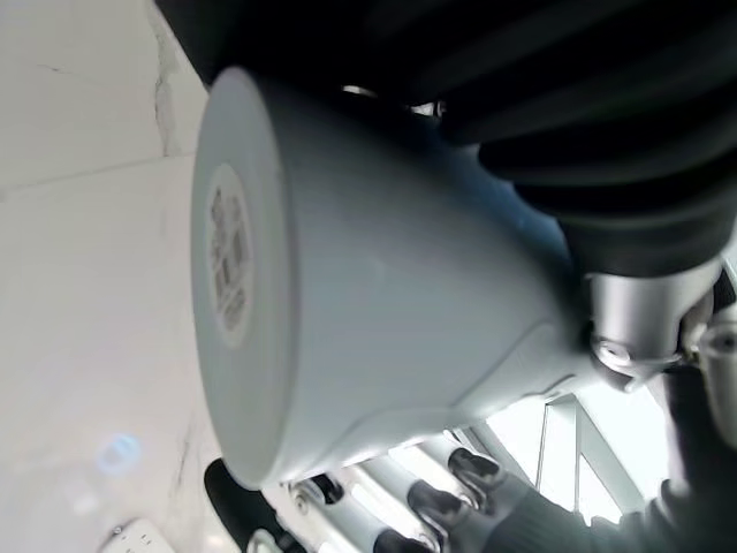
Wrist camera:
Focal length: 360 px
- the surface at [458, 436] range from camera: 18.0 centimeters.
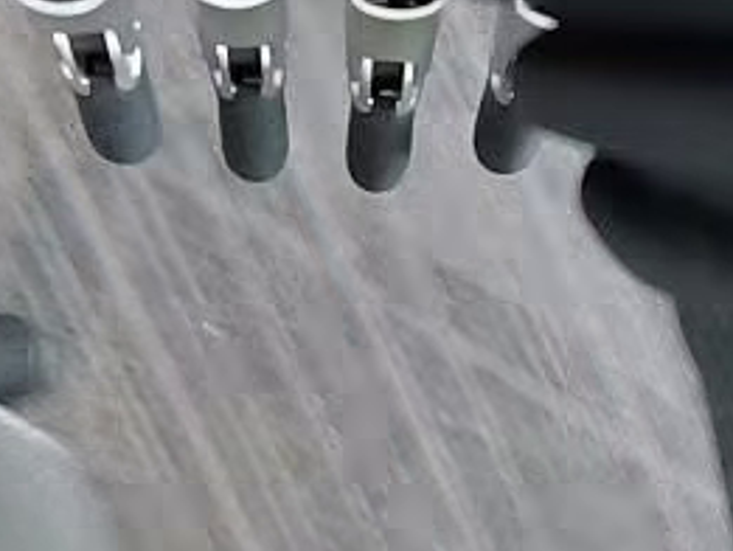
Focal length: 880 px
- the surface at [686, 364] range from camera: 69.8 centimeters.
